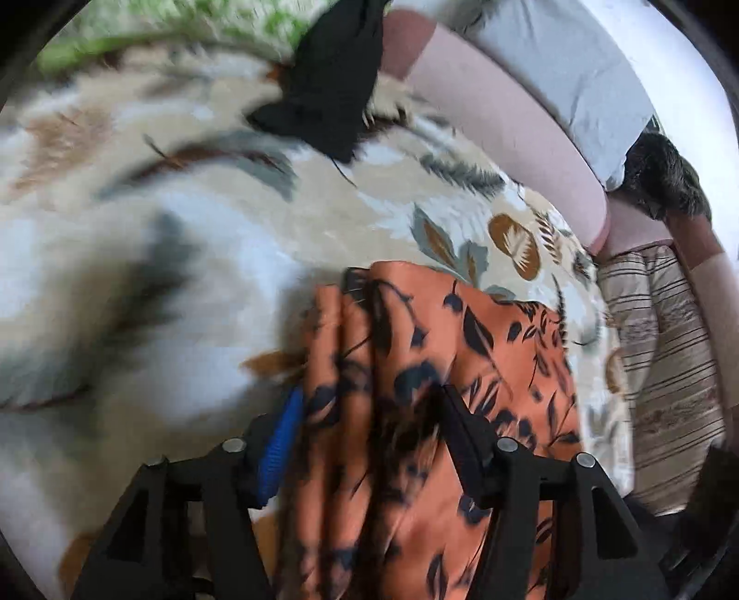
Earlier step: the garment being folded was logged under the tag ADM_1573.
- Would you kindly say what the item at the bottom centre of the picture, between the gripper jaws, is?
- A folded orange floral cloth
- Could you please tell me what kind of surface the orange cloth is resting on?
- A leaf-patterned fabric cover
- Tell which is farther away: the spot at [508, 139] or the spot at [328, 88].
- the spot at [508, 139]
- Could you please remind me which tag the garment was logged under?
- ADM_1573
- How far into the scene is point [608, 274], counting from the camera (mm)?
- About 590 mm from the camera.
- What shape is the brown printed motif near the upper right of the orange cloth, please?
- Roughly oval
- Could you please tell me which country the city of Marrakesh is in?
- Morocco
